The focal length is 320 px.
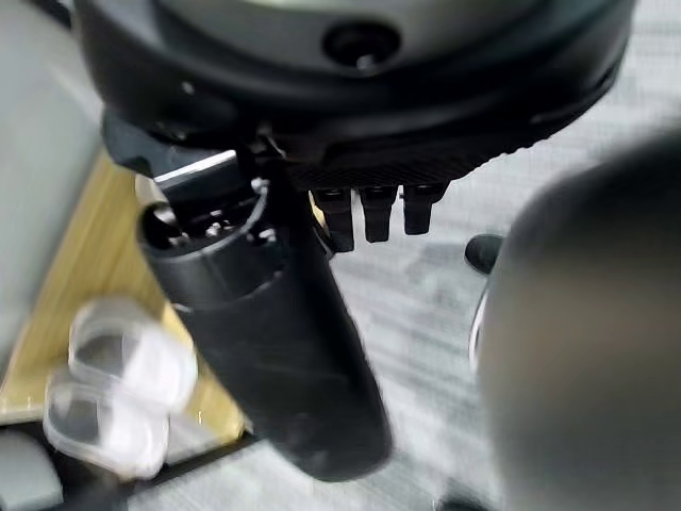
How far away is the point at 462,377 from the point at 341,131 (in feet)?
1.966

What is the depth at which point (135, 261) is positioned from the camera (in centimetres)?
53.7

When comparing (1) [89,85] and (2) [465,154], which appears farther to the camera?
(1) [89,85]

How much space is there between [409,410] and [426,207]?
551 millimetres

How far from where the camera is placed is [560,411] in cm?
9.2

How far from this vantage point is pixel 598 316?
0.088 m

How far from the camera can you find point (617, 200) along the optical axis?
0.366ft

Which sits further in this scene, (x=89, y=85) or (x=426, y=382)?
(x=426, y=382)

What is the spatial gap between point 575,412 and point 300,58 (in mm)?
108

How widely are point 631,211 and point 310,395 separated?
11.2cm

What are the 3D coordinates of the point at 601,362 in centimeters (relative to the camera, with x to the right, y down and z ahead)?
(6.9, 2.6, 8.6)

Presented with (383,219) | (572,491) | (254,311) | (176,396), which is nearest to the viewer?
(254,311)

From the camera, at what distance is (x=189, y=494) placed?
2.443 ft

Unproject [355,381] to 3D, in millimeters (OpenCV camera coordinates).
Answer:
(4, 28, 79)

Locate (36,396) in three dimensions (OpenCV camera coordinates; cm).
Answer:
(-42.0, 18.1, 44.0)

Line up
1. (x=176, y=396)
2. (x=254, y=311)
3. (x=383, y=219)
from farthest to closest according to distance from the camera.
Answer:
(x=176, y=396) → (x=383, y=219) → (x=254, y=311)

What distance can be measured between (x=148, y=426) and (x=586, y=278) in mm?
486

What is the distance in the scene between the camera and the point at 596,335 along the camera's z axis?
8.7 cm

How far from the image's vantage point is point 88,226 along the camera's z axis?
443 millimetres

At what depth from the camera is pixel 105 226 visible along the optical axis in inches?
18.45

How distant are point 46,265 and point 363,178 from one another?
1.785ft

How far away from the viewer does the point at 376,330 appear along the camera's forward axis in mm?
644

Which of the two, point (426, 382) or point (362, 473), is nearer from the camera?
point (362, 473)
